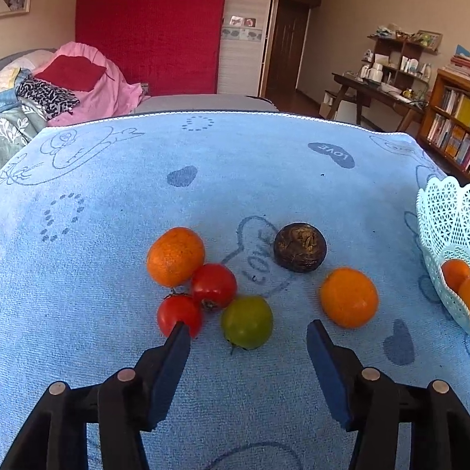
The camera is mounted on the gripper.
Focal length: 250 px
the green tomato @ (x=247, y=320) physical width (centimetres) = 3
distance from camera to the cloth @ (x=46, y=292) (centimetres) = 14
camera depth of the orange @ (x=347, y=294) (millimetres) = 147
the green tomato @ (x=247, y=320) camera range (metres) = 0.13
